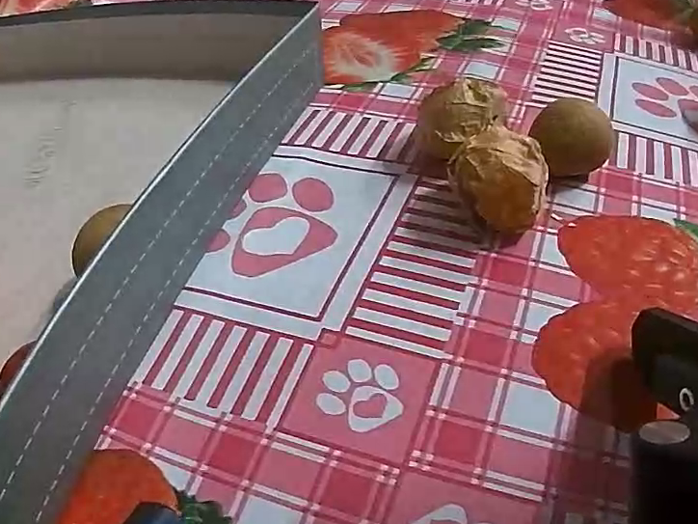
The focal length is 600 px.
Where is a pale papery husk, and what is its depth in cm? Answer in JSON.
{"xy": [497, 173], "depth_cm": 14.8}
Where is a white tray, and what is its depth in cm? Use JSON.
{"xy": [41, 121], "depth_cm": 19.9}
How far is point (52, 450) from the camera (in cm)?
10.4
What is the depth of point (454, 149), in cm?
17.1
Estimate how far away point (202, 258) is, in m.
0.158
